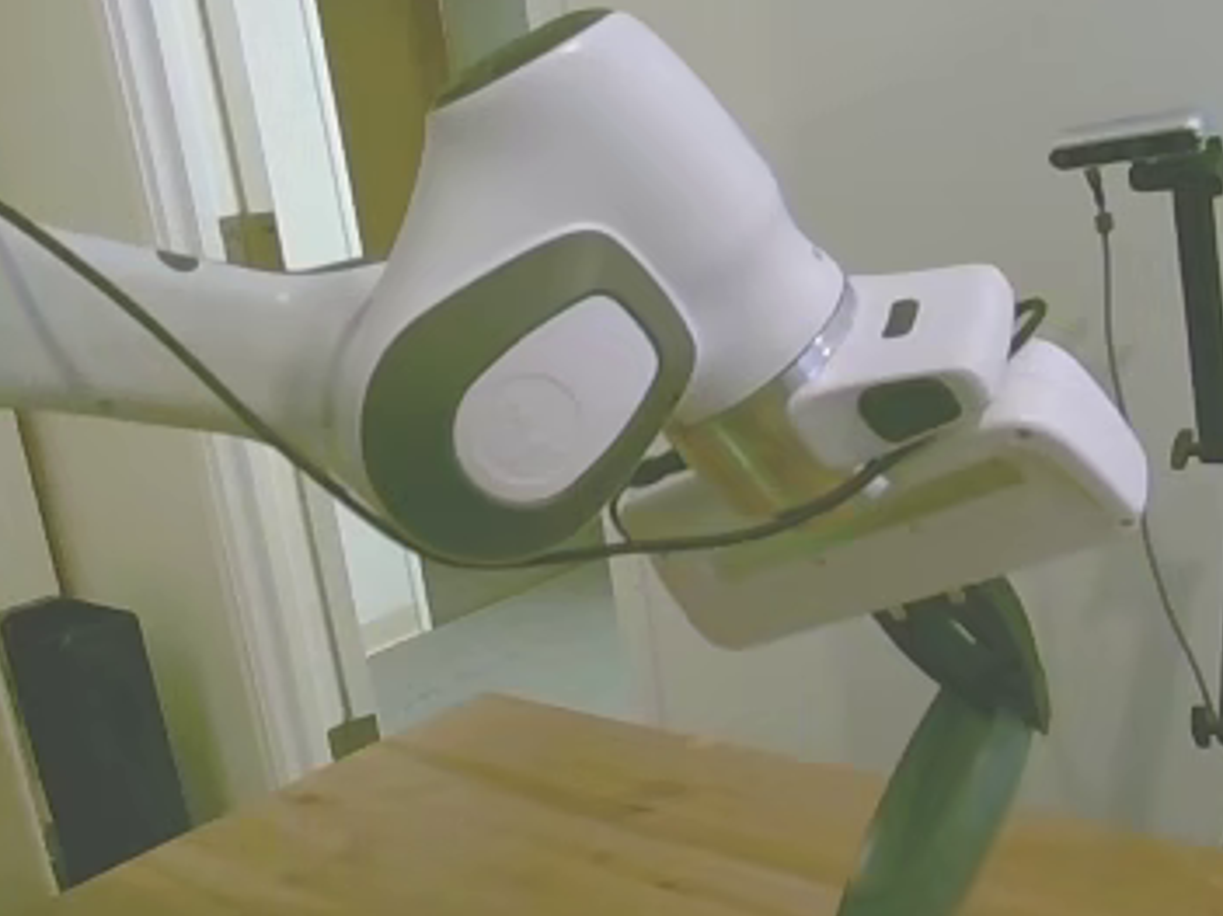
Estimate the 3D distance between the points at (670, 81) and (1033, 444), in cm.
16.9
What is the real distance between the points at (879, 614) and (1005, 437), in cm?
11.7
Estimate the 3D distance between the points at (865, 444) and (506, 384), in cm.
13.0
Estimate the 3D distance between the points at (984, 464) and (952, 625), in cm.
9.0
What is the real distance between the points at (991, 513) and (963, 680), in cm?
10.3
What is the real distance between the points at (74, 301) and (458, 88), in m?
0.151
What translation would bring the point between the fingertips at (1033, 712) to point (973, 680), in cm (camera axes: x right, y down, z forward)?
-3.0, -1.6, -2.0
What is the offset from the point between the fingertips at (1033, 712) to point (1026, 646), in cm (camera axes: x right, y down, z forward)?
-0.9, -3.0, -2.3
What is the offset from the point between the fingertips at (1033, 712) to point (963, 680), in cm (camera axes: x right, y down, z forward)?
-3.4, -1.5, -1.8
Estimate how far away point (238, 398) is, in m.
0.497
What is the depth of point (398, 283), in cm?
42.1
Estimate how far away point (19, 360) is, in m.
0.449
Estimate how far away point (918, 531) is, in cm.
51.1
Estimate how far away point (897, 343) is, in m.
0.461
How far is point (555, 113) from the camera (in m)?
0.412
